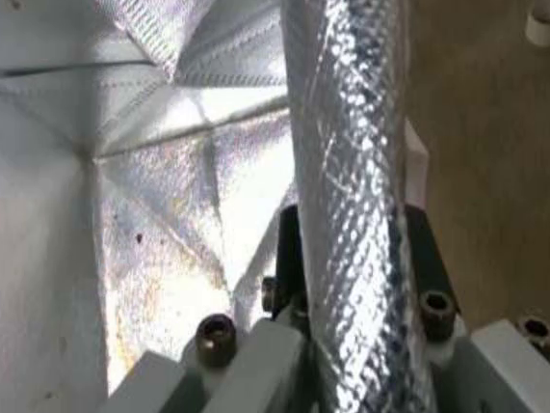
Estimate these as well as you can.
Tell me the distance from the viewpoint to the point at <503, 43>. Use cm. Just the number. 107.4
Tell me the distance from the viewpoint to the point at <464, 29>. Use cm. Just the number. 112.8
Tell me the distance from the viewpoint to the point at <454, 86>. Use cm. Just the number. 105.9
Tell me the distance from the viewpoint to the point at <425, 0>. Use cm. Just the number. 120.8
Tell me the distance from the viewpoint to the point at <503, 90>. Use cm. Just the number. 101.7
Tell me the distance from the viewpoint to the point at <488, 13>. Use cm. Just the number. 112.9
